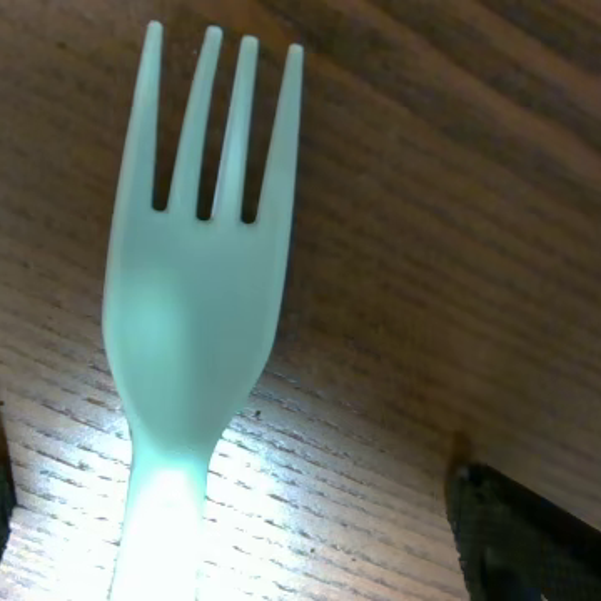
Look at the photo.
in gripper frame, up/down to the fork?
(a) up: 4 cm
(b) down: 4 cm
(a)

